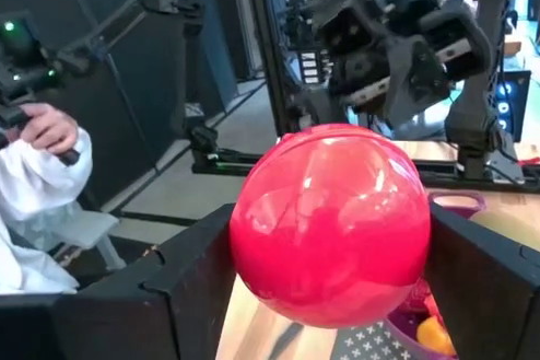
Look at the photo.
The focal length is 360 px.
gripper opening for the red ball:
5 cm
